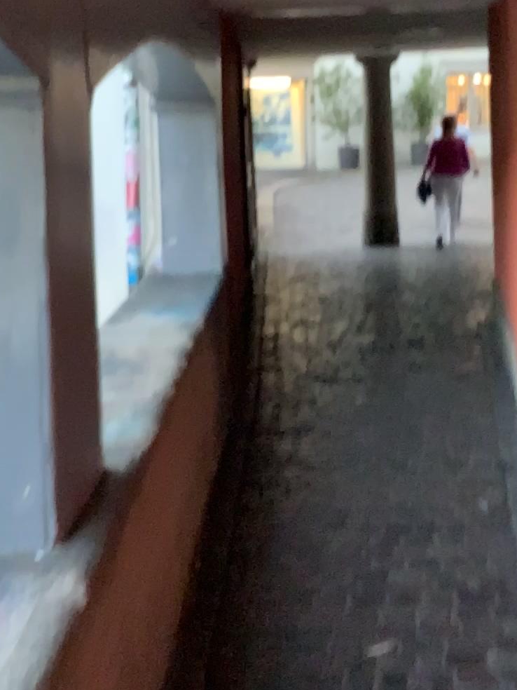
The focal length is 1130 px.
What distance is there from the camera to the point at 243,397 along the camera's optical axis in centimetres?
498

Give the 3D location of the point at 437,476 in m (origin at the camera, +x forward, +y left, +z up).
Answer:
(4.24, -0.67, -0.48)

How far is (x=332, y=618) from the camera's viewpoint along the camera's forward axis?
3104mm

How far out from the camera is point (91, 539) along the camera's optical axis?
218 cm

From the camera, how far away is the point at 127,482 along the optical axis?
253 centimetres

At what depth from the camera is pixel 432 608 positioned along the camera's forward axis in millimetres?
3147

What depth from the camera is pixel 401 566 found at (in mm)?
3433

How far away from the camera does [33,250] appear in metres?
2.08

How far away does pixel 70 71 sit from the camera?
6.92 ft

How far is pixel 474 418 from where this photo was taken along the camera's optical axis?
4944 millimetres

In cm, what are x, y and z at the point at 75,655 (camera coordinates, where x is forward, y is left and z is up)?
(188, 29, -50)
